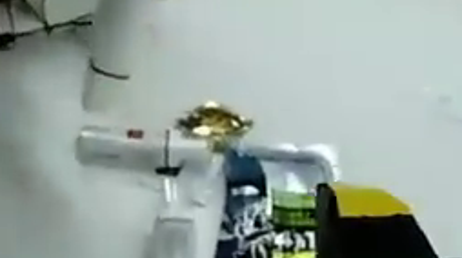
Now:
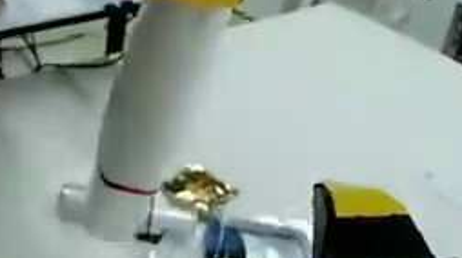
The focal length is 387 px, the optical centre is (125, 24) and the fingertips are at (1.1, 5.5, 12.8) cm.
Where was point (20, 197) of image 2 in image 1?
[39, 144]
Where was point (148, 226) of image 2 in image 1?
[166, 159]
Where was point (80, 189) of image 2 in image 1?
[98, 131]
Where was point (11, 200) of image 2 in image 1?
[30, 149]
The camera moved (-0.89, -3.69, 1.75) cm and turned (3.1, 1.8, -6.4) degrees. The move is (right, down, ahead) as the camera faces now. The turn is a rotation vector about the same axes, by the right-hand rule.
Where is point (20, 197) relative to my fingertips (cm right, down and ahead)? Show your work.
In image 1: (39, 144)
Lens distortion: too large to triangulate
Depth by eye ≈ 33.8 cm
Right of the camera ≈ -10.1 cm
Down from the camera ≈ 16.7 cm
From the fingertips = (right, down, depth) - fingertips = (-10.1, 16.7, 33.8) - (1.1, 5.5, 12.8) = (-11.2, 11.2, 21.0) cm
Between the fingers? no
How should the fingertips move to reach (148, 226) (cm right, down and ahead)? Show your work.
In image 1: (166, 159)
Lens distortion: too large to triangulate
Depth by eye ≈ 30.6 cm
Right of the camera ≈ 2.0 cm
Down from the camera ≈ 17.7 cm
From the fingertips = (right, down, depth) - fingertips = (2.0, 17.7, 30.6) - (1.1, 5.5, 12.8) = (0.9, 12.2, 17.8) cm
Between the fingers? no
